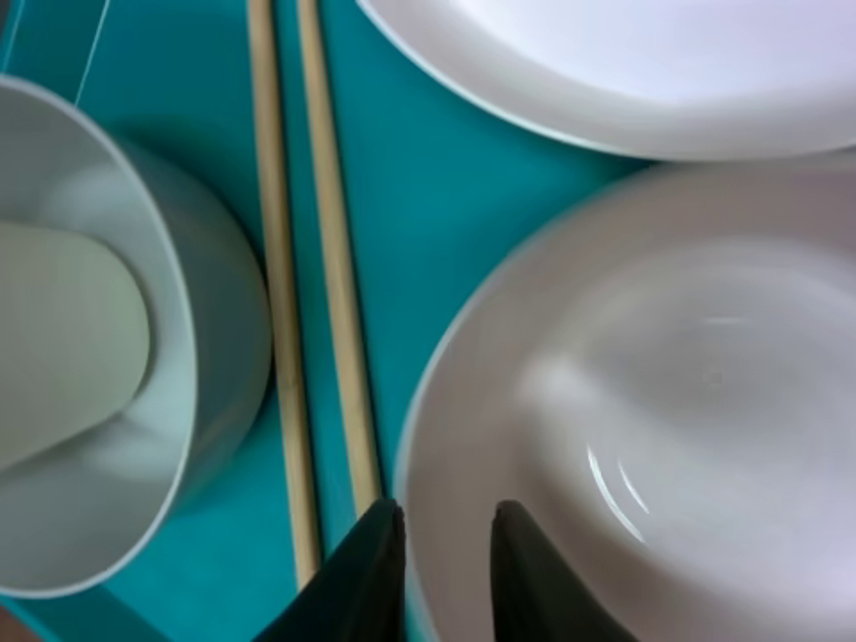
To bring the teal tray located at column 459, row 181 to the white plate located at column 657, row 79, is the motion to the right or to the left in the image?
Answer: right
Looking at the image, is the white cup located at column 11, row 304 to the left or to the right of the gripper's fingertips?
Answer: left
